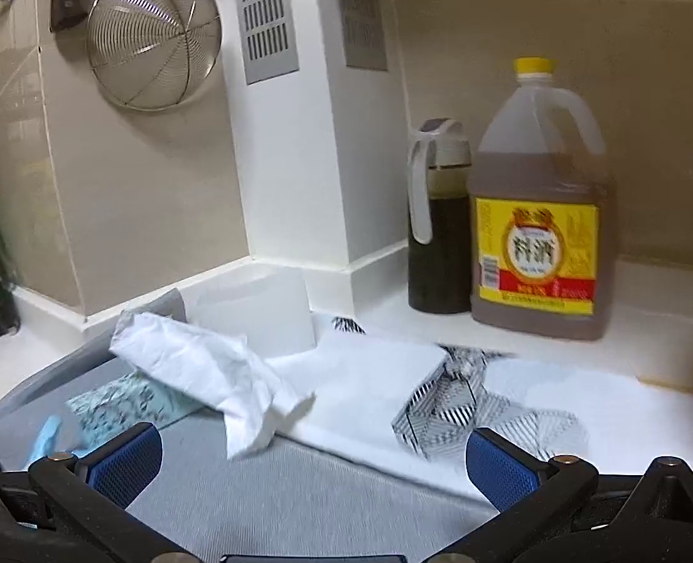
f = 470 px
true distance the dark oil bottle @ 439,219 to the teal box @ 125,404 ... 32.7 centimetres.
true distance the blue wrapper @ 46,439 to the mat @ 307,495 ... 16.9 centimetres.
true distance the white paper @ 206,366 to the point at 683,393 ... 32.4 centimetres.
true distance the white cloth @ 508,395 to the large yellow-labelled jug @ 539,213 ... 17.2 centimetres.
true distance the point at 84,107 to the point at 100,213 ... 10.9 centimetres.
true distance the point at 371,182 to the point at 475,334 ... 19.5 centimetres.
